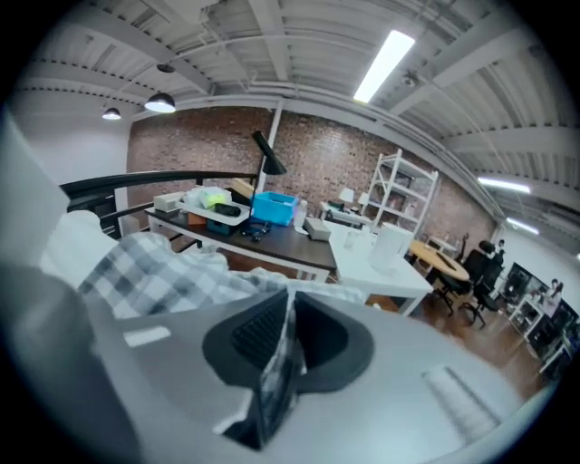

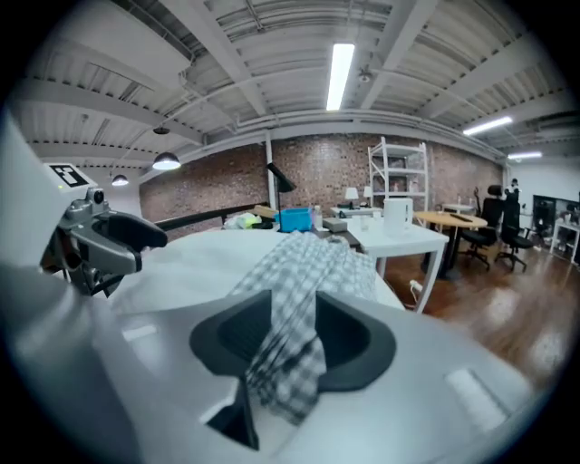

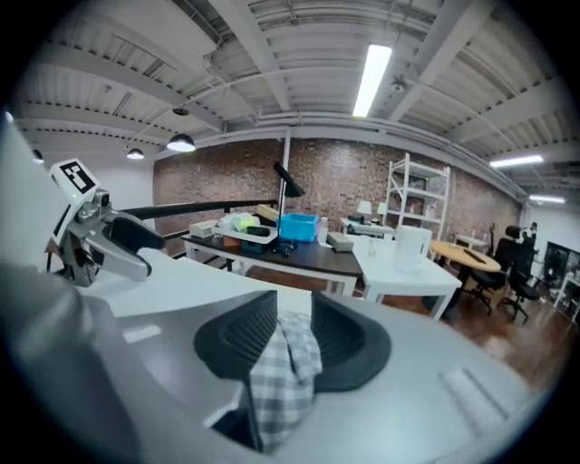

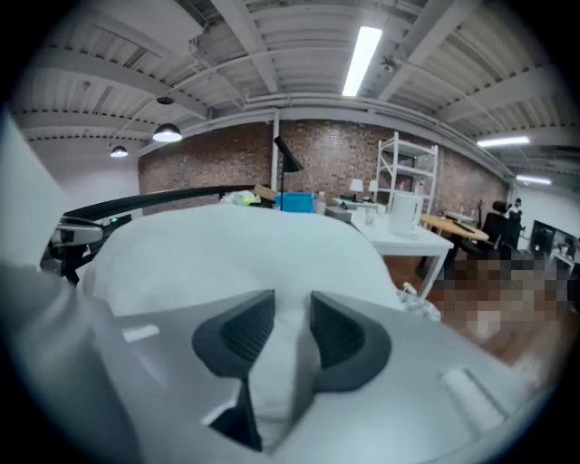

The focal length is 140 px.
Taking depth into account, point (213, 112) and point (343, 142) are 3.37 m apart.
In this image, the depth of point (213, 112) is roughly 2.68 m.
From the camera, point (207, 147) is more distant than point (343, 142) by 0.47 m.
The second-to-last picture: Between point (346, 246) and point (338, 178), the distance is 2.16 m.
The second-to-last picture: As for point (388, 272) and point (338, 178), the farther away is point (338, 178).
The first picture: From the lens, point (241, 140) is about 2.52 m away.
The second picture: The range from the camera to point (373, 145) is 2.46 m.
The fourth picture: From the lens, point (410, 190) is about 2.38 m away.
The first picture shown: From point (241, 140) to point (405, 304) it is 3.43 m.
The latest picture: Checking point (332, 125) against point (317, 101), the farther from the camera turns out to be point (332, 125).
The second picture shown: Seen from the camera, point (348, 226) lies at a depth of 1.07 m.
